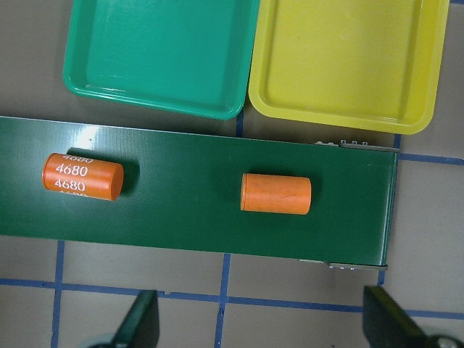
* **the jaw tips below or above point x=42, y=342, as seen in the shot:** above
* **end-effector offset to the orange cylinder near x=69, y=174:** left: 20.7 cm, then up: 3.0 cm, then forward: 24.4 cm
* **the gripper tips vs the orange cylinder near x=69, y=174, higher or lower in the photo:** lower
